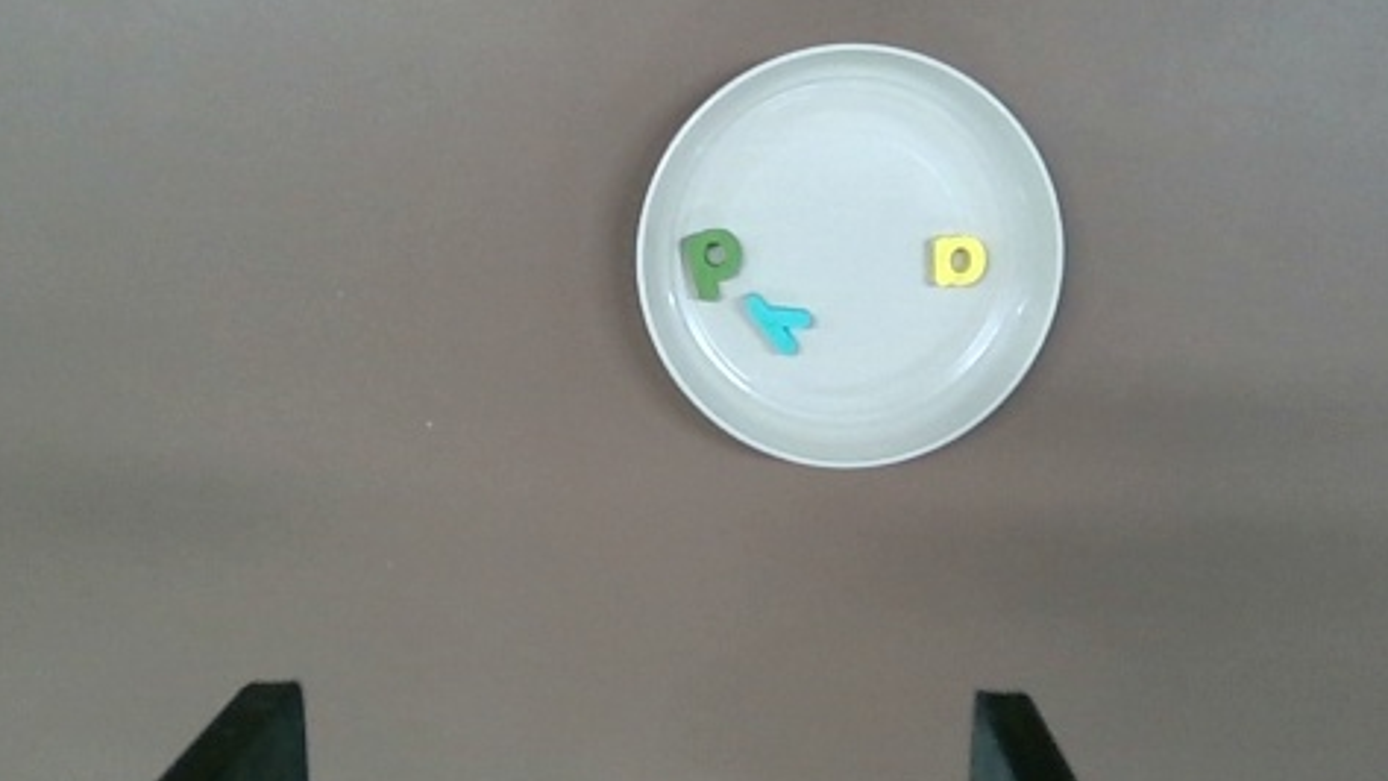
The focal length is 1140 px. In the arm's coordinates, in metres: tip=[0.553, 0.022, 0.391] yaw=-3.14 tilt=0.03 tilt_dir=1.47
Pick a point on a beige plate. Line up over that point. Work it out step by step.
Beige plate: at (849, 157)
Spot straight below the gripper: (695, 315)
Gap right in the picture ≈ 0.074 m
Gap up in the picture ≈ 0.074 m
Picture right, in the arm's axes = (cos(yaw), sin(yaw)) = (cos(-3.14), sin(-3.14)) = (-1.000, -0.002)
Picture up, in the arm's axes = (-sin(yaw), cos(yaw)) = (0.002, -1.000)
Move = gap right · picture right + gap up · picture up = 0.074 · (-1.000, -0.002) + 0.074 · (0.002, -1.000) = (-0.074, -0.074) m
Target = tip + move = (0.553, 0.022) + (-0.074, -0.074) = (0.479, -0.052) m
Distance to move = √((-0.074)² + (-0.074)²) = 0.105 m
Lined up to begin with (within 0.02 m)? 0.105 ≥ 0.02, so no
